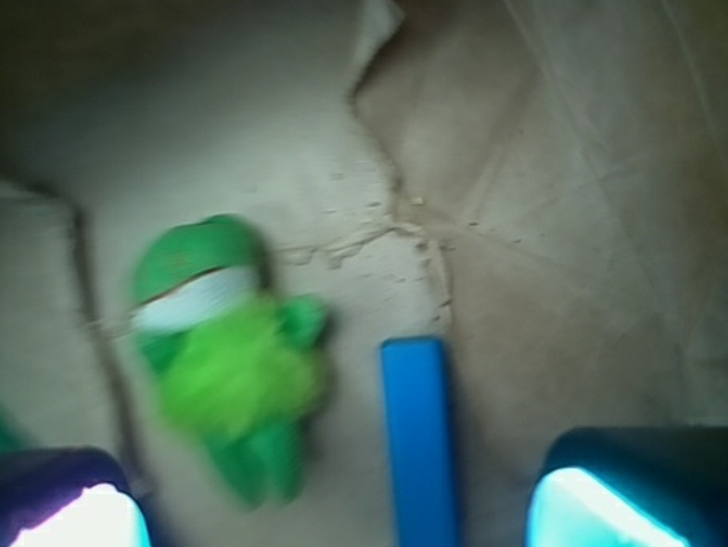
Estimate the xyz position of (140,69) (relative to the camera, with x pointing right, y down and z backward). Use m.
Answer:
(-0.078, -0.072, -0.181)

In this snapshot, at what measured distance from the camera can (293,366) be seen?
0.15 metres

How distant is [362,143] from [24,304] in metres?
0.13

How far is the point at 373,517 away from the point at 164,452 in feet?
0.24

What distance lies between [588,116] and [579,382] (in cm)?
8.0

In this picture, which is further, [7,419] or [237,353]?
[7,419]

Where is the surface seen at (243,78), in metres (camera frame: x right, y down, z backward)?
(-0.042, -0.069, -0.184)

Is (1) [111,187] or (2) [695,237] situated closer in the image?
(2) [695,237]

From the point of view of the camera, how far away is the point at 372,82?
0.16 m

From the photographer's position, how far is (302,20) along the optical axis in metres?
0.18

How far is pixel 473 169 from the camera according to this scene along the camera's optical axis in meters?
0.17

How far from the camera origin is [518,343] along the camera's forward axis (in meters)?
0.16

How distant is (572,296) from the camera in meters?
0.17

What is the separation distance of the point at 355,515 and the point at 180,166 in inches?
5.23

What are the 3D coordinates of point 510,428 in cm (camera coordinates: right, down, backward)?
(4.4, 4.6, -15.8)

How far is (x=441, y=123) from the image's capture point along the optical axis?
169 millimetres

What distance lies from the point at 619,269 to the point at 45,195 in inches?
7.75

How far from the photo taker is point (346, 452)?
0.17 m

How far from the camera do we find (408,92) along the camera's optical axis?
0.17 meters

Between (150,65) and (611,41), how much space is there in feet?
0.49

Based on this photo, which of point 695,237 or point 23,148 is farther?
point 23,148
